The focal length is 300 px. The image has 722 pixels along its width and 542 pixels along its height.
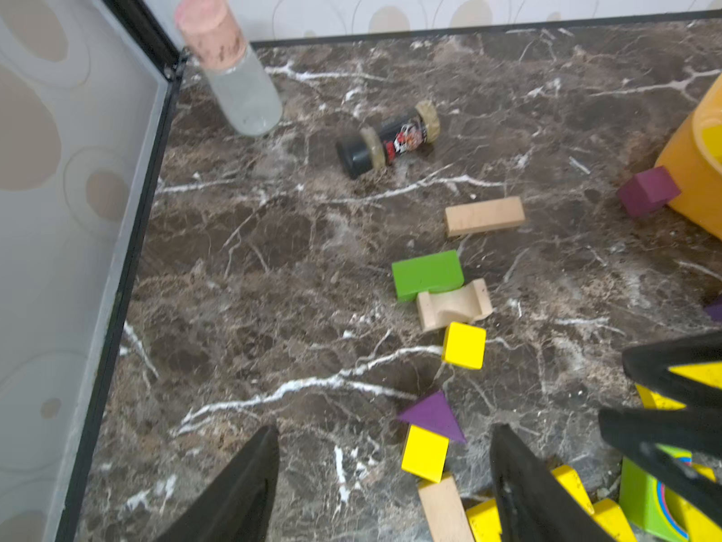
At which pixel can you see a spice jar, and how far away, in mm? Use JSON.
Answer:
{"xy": [388, 137], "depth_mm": 305}

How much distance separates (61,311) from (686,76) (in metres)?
0.730

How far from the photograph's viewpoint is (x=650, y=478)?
0.202 m

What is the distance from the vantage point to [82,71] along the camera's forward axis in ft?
1.202

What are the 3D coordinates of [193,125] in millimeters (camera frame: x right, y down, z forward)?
(-203, -167, 390)

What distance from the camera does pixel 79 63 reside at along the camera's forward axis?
362mm

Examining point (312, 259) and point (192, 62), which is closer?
point (312, 259)

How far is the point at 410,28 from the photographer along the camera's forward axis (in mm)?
415

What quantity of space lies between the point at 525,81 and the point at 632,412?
36.5cm

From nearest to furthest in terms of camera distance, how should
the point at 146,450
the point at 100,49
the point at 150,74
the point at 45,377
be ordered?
1. the point at 146,450
2. the point at 45,377
3. the point at 100,49
4. the point at 150,74

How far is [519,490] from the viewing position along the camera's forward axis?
74mm

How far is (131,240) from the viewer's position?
1.319ft

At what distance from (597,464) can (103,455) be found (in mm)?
424

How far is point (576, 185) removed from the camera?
30.1cm

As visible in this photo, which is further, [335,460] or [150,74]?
[150,74]

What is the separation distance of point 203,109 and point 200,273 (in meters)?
0.203

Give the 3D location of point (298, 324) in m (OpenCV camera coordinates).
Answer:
(-0.059, 0.048, 0.301)

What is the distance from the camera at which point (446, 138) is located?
337 millimetres
